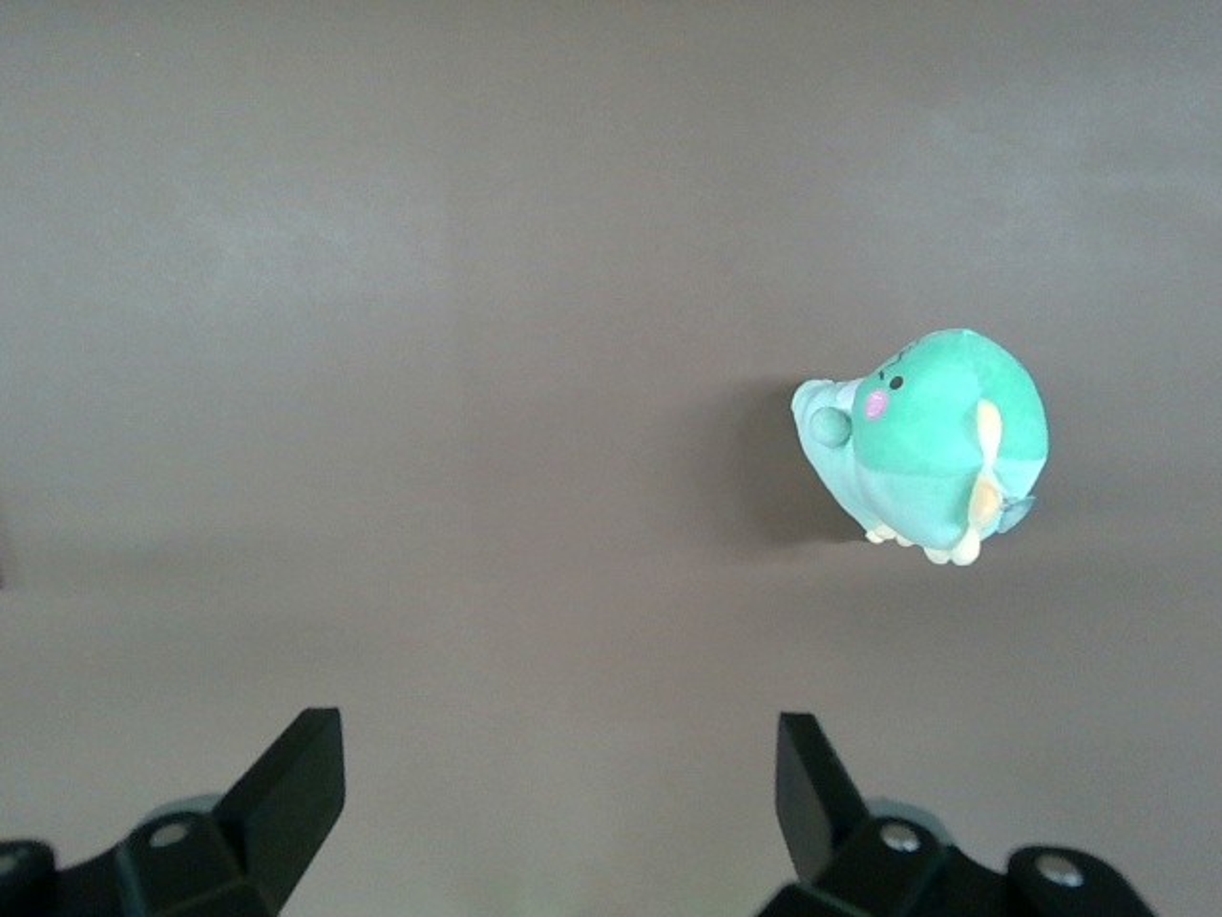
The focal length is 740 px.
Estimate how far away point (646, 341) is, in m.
0.562
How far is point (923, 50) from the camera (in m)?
0.527
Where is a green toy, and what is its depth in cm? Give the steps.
Location: (927, 447)
Endpoints: (895, 356), (973, 559)
Size in pixels = sqrt((973 - 895)^2 + (559 - 356)^2) = 217 px
Real size ≈ 12.3 cm
Distance = focal length * real size / size in pixels = 740 * 12.3 / 217 = 41.9 cm
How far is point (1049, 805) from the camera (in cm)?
62.5
